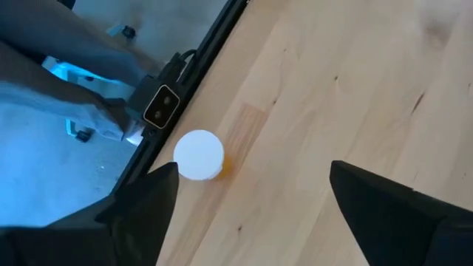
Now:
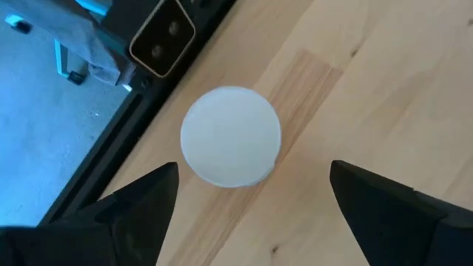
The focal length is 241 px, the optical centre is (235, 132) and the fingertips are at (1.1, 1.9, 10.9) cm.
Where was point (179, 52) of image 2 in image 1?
[170, 114]
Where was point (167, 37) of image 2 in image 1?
[163, 106]
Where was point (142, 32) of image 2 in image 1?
[150, 106]
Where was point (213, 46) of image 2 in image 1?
[190, 108]
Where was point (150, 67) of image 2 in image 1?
[155, 124]
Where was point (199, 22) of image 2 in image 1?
[181, 95]
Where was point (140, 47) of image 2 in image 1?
[149, 113]
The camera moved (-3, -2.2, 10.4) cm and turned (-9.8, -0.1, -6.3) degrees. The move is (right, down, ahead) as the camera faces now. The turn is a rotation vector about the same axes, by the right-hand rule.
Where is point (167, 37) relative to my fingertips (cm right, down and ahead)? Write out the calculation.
In image 1: (163, 106)
Lens distortion: small
With the camera's turn undone = (163, 106) rotated by (9.8, 0.1, 6.3) degrees = (167, 55)
Disparity in y = 55 - 37 = 18 px
Pixels from centre = 55 - 132 = -77 px
Depth = (focal length * move down - pixels from centre * move ahead) / disparity = (241 * (-2.2) - (-77) * 10.4) / 18 = (-530.2 - (-800.8)) / 18 = 270.6 / 18 = 15.0 cm
Right of the camera = (x - centre x) * depth / focal length = (167 - 235) * 15.0 / 241 = -4.2 cm
Down from the camera = (y - centre y) * depth / focal length = (37 - 132) * 15.0 / 241 = -5.9 cm
Offset = (right, down, depth) - fingertips = (-4.2, -5.9, 15.0) - (1.1, 1.9, 10.9) = (-5.3, -7.8, 4.1) cm
Between the fingers? no
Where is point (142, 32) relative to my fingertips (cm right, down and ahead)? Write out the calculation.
In image 1: (150, 106)
Lens distortion: small
With the camera's turn undone = (150, 106) rotated by (9.8, 0.1, 6.3) degrees = (153, 54)
Disparity in y = 54 - 32 = 22 px
Pixels from centre = 54 - 132 = -78 px
Depth = (focal length * move down - pixels from centre * move ahead) / disparity = (241 * (-2.2) - (-78) * 10.4) / 22 = (-530.2 - (-811.2)) / 22 = 281 / 22 = 12.8 cm
Right of the camera = (x - centre x) * depth / focal length = (142 - 235) * 12.8 / 241 = -4.9 cm
Down from the camera = (y - centre y) * depth / focal length = (32 - 132) * 12.8 / 241 = -5.3 cm
Offset = (right, down, depth) - fingertips = (-4.9, -5.3, 12.8) - (1.1, 1.9, 10.9) = (-6.0, -7.2, 1.9) cm
Between the fingers? no
